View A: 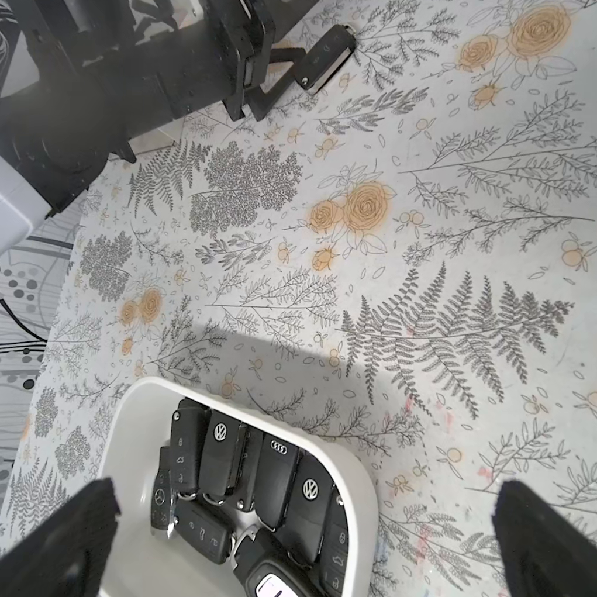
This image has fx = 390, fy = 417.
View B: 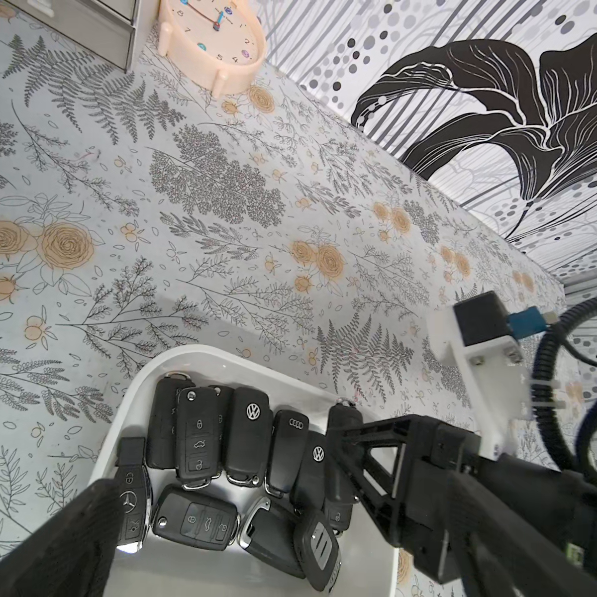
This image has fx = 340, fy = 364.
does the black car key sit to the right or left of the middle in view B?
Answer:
left
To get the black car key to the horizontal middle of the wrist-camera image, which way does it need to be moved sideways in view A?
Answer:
right
